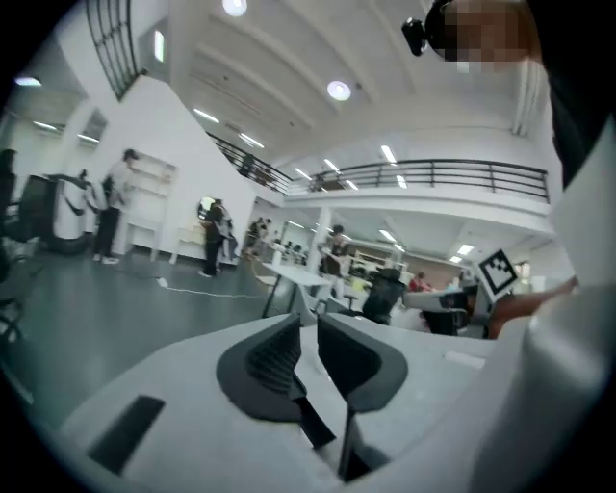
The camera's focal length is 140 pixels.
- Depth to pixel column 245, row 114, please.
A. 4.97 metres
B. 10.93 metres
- A
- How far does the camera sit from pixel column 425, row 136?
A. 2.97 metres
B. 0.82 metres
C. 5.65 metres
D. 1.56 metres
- A
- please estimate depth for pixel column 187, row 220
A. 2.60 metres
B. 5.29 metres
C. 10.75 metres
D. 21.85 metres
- A
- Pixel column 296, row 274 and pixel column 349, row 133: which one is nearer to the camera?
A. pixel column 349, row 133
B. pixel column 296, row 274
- B
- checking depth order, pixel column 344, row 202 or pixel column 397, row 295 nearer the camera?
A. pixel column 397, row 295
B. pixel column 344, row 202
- A
